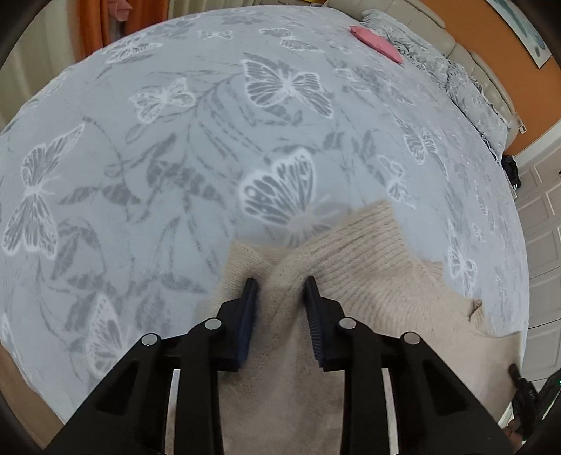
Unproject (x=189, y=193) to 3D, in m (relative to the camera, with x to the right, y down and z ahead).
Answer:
(-0.063, -0.023, 0.140)

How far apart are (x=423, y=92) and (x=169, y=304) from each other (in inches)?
34.00

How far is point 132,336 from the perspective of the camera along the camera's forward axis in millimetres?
97

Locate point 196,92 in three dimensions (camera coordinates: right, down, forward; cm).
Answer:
(-8.3, -13.6, 17.5)

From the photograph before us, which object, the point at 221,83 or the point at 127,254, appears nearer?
the point at 127,254

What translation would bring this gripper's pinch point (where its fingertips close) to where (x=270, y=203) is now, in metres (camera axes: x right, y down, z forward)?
(-0.007, -0.052, 0.027)

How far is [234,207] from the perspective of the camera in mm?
147

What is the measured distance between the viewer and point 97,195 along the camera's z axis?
116 mm

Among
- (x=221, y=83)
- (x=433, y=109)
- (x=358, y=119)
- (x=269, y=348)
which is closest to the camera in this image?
(x=269, y=348)

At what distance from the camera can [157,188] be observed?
133mm

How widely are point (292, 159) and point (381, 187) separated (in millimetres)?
101

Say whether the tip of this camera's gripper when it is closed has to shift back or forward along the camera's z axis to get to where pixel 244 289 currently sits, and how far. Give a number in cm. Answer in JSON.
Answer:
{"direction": "back", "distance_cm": 2.6}

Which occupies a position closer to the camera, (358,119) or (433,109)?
(358,119)

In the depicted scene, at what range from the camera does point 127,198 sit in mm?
123

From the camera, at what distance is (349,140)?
218mm

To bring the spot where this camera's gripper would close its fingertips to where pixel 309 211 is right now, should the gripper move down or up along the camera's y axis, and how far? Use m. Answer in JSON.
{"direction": "up", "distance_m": 0.047}

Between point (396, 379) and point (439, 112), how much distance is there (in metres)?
0.777

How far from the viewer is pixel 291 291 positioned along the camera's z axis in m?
0.121

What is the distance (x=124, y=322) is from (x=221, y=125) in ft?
0.557

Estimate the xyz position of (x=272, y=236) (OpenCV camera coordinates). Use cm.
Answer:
(-0.5, 0.6, 14.9)

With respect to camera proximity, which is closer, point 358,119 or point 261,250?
point 261,250

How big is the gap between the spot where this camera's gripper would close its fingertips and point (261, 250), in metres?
0.024

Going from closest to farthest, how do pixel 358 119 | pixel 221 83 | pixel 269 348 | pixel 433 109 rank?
pixel 269 348, pixel 221 83, pixel 358 119, pixel 433 109

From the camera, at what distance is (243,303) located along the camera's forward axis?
0.091 metres

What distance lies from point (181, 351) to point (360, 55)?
65.9 cm

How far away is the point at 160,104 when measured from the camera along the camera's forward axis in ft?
0.515

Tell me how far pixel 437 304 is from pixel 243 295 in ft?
0.673
